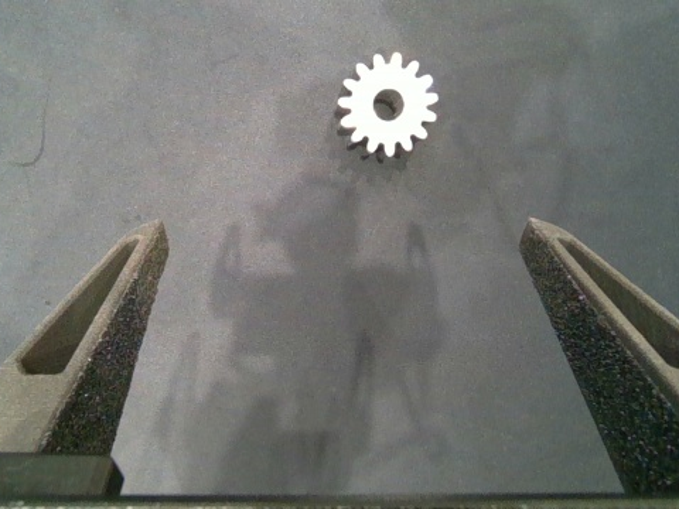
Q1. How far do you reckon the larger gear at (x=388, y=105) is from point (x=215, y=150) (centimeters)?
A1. 10.0 cm

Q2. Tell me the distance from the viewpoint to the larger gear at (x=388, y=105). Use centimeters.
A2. 25.4 cm

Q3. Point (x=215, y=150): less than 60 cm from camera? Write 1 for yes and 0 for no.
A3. 1

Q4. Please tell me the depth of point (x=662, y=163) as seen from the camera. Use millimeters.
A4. 277 mm

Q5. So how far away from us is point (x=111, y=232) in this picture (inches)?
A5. 10.2 in

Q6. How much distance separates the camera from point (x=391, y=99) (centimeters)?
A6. 24.5 cm

